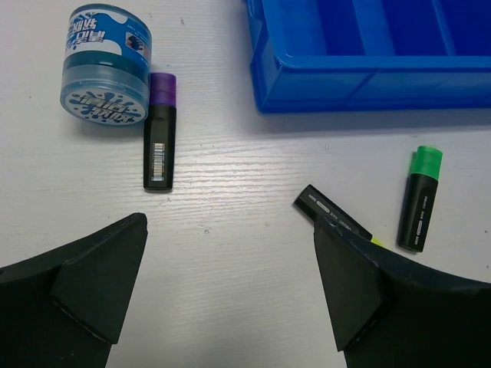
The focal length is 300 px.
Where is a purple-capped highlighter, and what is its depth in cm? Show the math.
Position in the image: (159, 133)
Edge pixels: (157, 191), (162, 73)
Size in pixels = √((162 - 157)² + (191 - 73)²) = 118 px
Real size ≈ 10.5 cm
Distance = focal length × real size / size in pixels = 300 × 10.5 / 118 = 26.7 cm
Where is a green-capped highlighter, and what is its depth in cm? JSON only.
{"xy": [420, 199], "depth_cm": 28.4}
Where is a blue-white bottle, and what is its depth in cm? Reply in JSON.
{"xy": [106, 65], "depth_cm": 21.1}
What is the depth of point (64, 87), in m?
0.211
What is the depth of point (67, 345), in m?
0.085
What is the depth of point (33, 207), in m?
0.241
